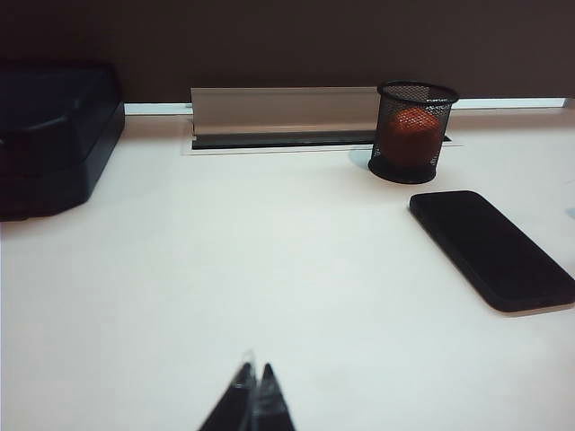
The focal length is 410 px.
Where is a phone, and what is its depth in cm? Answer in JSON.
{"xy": [512, 273], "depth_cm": 32.0}
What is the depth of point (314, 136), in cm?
57.5
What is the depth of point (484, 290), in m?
0.310
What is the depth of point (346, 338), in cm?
27.3
